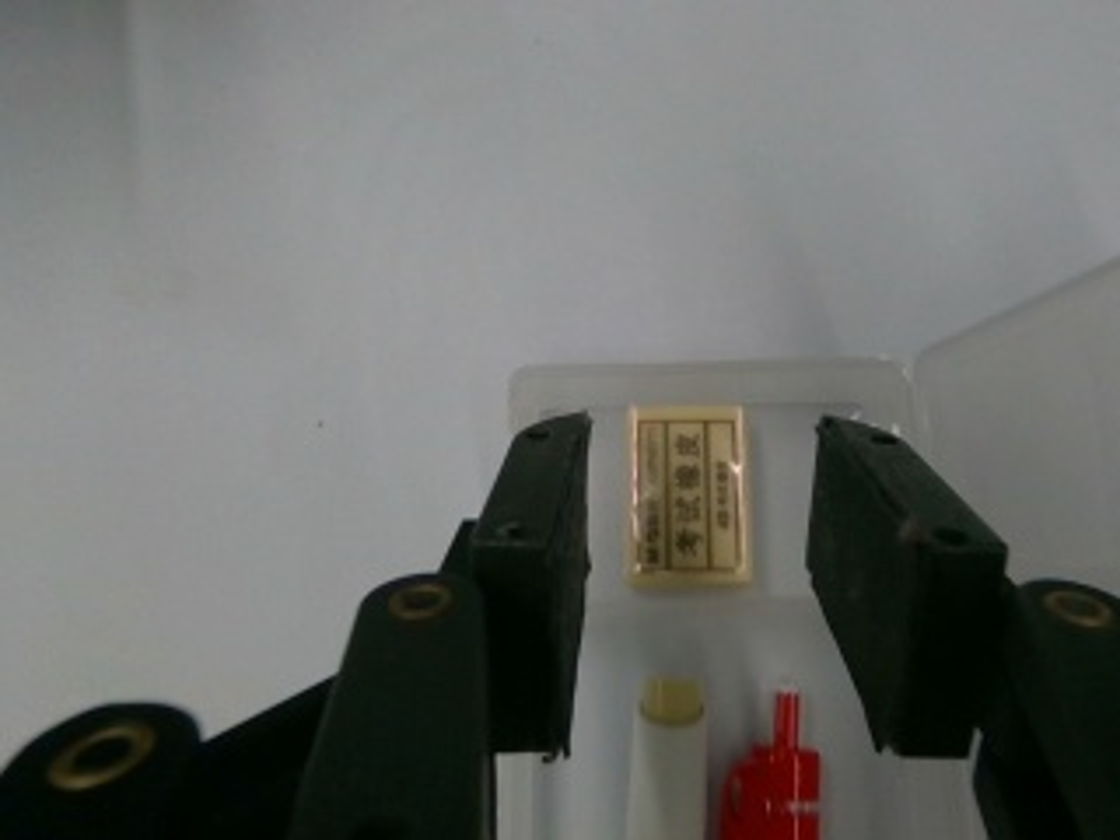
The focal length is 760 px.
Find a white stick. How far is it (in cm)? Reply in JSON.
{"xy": [673, 736], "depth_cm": 12.5}
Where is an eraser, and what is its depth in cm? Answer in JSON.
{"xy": [691, 491], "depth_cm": 13.5}
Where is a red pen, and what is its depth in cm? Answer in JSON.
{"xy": [775, 771], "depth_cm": 12.4}
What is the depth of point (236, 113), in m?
0.180
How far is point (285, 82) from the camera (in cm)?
18.2
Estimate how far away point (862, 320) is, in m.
0.160
